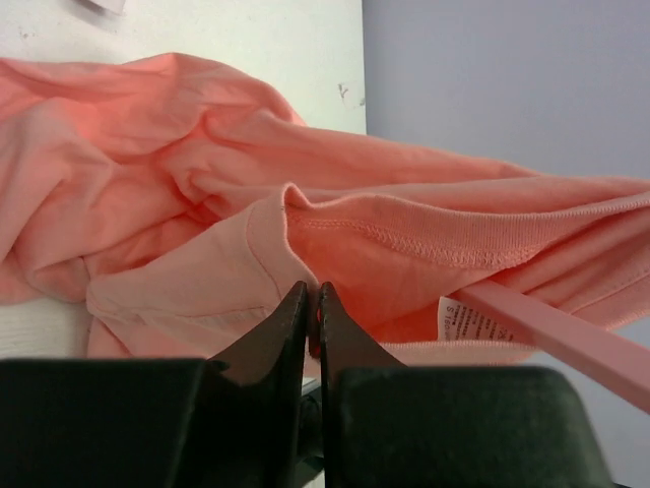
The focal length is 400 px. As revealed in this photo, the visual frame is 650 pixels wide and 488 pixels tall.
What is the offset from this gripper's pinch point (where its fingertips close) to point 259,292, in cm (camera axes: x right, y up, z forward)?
(-2.5, 0.3, 3.6)

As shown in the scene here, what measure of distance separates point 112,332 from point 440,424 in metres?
0.276

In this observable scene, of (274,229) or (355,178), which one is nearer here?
(274,229)

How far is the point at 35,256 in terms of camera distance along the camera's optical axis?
22.6 centimetres

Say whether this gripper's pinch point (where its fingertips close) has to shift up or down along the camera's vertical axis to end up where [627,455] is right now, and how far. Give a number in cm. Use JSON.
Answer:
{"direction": "down", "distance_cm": 30.0}

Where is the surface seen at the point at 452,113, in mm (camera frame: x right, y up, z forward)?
(223, 246, 726)

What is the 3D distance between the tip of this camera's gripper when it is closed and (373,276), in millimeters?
45

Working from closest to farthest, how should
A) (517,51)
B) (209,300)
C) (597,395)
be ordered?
(209,300)
(597,395)
(517,51)

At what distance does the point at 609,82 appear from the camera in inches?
24.25

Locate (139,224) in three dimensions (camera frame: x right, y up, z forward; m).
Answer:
(-0.131, 0.016, 0.269)

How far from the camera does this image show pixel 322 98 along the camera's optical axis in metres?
0.596

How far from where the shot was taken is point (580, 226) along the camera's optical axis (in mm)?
154

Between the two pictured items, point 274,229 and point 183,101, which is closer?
point 274,229

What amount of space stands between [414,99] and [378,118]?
7.9 centimetres

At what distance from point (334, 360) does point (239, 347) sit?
0.077 ft

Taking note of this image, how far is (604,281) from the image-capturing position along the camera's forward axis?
6.45 inches

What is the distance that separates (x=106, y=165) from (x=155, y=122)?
0.047 metres

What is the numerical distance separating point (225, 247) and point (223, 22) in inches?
13.22

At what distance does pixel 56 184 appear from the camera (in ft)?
0.737

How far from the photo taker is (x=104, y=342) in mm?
257

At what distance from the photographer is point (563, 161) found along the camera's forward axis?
2.105 feet

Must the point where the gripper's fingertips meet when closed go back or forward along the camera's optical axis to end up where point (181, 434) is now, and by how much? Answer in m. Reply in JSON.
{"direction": "back", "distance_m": 0.112}

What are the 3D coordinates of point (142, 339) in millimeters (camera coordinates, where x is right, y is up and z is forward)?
(-117, -57, 244)

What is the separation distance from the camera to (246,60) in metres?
0.444

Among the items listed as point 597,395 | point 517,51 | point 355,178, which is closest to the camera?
point 355,178

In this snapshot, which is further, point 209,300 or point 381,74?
point 381,74

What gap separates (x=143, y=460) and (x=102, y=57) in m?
0.346
